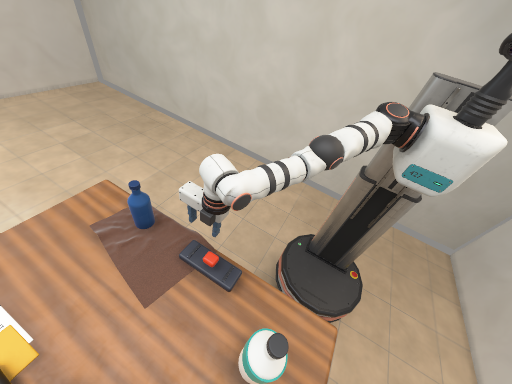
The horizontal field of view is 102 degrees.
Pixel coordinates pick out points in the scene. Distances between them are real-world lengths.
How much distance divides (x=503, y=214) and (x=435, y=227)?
42.3 centimetres

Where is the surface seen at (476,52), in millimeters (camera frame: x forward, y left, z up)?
(1211, -1288, 815)

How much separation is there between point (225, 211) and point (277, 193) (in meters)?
1.540

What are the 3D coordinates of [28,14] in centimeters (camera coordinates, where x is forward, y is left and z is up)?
(209.6, 230.0, 179.4)

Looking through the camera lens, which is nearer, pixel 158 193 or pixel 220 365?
pixel 220 365

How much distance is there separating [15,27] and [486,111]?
3.635 meters

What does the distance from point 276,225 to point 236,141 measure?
3.952ft

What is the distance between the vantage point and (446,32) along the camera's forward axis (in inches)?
48.20

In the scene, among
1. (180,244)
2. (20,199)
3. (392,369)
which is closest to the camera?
(180,244)

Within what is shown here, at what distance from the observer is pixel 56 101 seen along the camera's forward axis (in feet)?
7.759

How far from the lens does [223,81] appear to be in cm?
209.6

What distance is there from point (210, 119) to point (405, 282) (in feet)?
7.992

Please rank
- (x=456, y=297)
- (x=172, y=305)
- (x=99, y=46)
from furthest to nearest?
(x=99, y=46) → (x=456, y=297) → (x=172, y=305)

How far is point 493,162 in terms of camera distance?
1442 mm

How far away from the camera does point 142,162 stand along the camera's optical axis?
6.345ft

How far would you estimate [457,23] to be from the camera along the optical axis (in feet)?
3.893

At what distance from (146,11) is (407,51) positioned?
7.825 feet

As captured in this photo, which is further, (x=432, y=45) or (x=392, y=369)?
(x=432, y=45)

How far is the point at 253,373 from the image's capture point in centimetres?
37.4

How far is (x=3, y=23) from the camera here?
199.0 cm

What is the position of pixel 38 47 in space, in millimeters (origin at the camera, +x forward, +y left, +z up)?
(2261, 2373, 1576)

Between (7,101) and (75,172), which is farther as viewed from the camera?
(7,101)

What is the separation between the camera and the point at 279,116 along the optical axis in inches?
79.29
